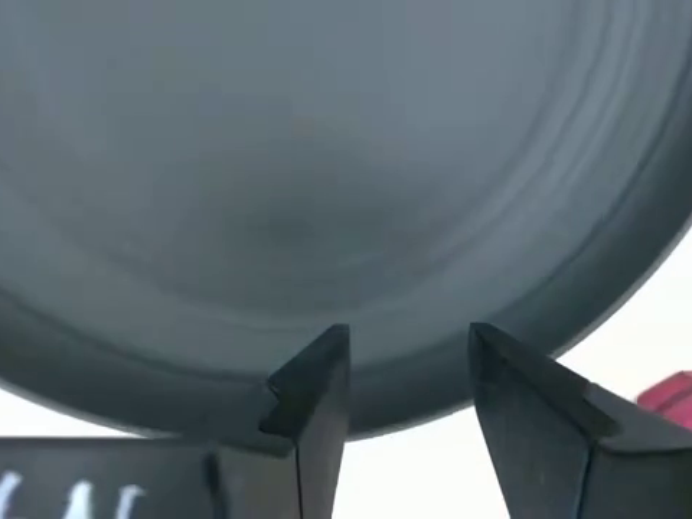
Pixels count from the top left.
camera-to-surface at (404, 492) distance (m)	0.165
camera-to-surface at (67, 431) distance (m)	0.149
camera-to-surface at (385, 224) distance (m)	0.136
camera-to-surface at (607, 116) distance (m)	0.128
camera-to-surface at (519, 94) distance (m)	0.130
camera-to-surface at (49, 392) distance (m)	0.113
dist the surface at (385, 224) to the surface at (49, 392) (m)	0.096
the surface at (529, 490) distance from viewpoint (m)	0.073
